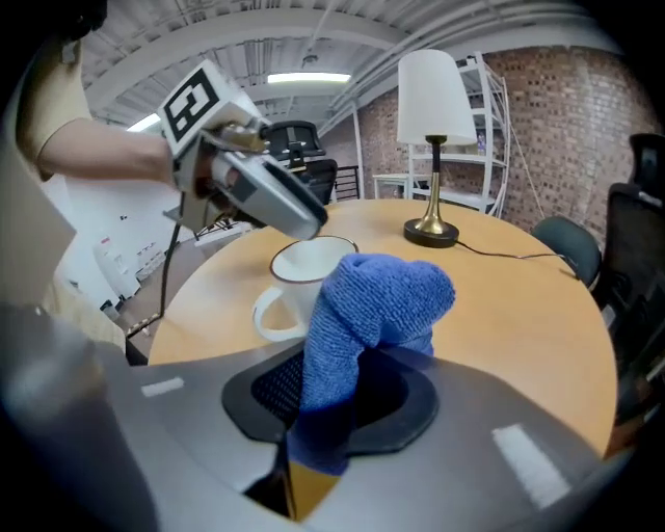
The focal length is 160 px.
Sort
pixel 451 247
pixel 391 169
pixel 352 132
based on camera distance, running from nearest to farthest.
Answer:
pixel 451 247 < pixel 391 169 < pixel 352 132

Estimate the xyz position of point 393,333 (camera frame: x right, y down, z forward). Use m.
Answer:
(0.028, 0.034, 0.068)

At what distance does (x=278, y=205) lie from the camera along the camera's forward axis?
11.4 centimetres

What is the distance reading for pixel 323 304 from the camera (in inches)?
2.93

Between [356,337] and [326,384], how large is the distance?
0.100 ft

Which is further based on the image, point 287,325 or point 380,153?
point 380,153

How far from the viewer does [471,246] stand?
0.280m

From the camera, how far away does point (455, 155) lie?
110.0 centimetres

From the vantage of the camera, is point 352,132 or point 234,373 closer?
point 234,373

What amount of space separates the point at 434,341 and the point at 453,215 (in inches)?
20.01

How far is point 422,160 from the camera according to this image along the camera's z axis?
6.483 feet

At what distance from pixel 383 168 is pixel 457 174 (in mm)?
1657

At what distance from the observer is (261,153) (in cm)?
14.7

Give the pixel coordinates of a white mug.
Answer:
(302, 275)

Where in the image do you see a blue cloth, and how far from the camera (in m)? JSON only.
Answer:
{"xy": [370, 313], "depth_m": 0.067}

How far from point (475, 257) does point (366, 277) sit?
1.052 feet

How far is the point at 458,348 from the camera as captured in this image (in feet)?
0.412

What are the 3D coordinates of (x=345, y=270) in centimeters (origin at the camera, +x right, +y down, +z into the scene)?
(0.5, 0.4, 7.2)

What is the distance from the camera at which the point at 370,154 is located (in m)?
3.119
